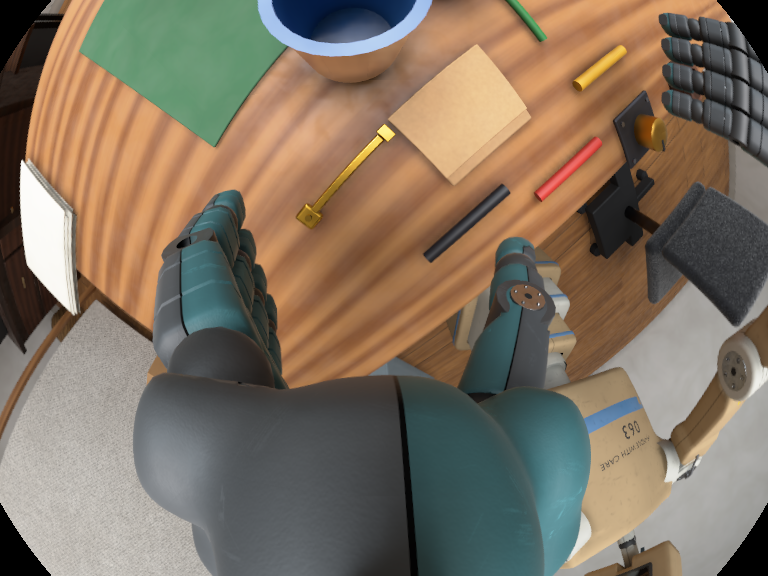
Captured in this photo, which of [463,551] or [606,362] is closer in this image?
[463,551]

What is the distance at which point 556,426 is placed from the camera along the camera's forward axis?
0.131 feet

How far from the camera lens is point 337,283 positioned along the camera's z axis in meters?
0.345

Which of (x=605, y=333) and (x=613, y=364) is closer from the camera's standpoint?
(x=605, y=333)

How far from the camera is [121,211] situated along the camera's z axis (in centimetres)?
23.9

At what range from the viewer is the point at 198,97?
182 millimetres

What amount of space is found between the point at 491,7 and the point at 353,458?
14.16 inches

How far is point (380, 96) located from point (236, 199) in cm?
18.3

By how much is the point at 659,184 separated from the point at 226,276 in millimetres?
2142

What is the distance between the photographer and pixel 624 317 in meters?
1.658

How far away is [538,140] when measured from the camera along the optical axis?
0.244 metres

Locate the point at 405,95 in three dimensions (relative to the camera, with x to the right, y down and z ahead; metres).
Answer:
(0.022, -0.193, 0.217)

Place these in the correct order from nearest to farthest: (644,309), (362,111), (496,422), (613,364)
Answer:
(496,422)
(362,111)
(644,309)
(613,364)

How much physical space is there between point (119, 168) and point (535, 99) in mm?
536

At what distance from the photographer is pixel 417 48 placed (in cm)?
18.5

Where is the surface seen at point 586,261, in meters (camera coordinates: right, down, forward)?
(1.220, -0.160, 1.268)

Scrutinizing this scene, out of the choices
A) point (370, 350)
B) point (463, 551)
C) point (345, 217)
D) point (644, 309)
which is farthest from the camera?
point (644, 309)

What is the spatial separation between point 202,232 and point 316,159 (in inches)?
7.76

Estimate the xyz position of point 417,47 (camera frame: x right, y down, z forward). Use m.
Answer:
(0.033, -0.238, 0.185)

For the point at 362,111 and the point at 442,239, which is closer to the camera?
the point at 362,111

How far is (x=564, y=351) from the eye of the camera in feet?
1.849

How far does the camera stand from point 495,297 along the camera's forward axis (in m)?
0.117

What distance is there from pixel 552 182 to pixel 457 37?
202mm
